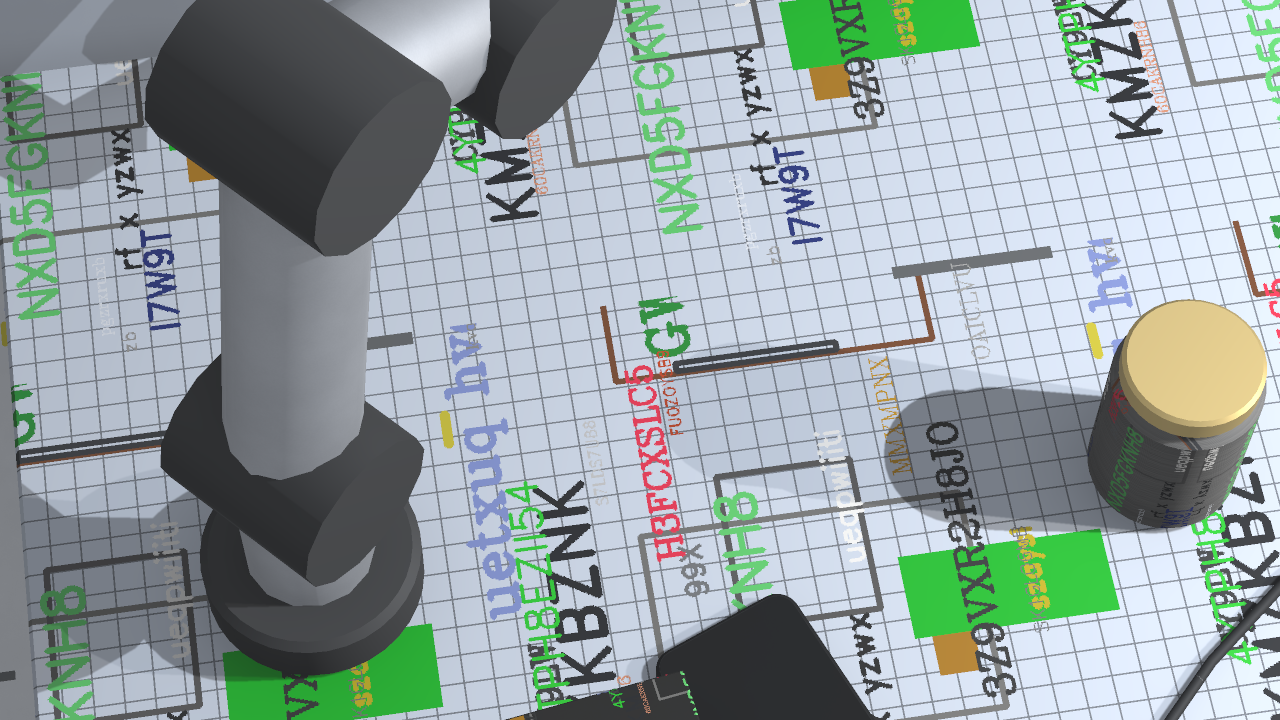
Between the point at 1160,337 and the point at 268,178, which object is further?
the point at 1160,337

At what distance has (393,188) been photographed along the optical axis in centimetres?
126.0

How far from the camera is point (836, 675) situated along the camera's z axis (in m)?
1.541

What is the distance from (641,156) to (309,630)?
0.325 meters

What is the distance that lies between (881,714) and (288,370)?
14.31 inches

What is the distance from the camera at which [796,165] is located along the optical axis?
5.526ft

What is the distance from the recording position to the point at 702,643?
1.548m

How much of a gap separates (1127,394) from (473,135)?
38.7 cm

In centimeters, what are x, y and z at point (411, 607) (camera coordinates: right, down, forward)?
(-10.9, 11.8, 154.9)

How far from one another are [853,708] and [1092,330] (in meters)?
0.245

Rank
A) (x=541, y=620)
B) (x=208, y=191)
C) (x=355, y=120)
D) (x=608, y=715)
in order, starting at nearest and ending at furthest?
1. (x=355, y=120)
2. (x=608, y=715)
3. (x=541, y=620)
4. (x=208, y=191)

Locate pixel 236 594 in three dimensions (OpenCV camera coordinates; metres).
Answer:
(-0.190, 0.110, 1.529)

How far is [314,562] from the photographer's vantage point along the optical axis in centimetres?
142.8

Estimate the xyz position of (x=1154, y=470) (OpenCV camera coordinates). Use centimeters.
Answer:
(24.3, 5.2, 153.2)

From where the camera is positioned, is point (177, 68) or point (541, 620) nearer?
point (177, 68)

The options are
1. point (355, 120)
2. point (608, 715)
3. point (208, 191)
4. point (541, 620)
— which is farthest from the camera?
point (208, 191)

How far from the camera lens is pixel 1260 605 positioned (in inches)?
61.51

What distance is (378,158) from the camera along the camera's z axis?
4.040ft

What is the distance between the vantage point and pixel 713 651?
1546 mm

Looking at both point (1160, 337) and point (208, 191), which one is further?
point (208, 191)

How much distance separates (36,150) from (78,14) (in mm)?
75

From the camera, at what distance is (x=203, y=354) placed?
5.346 ft

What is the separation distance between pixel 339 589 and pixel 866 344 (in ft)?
0.990
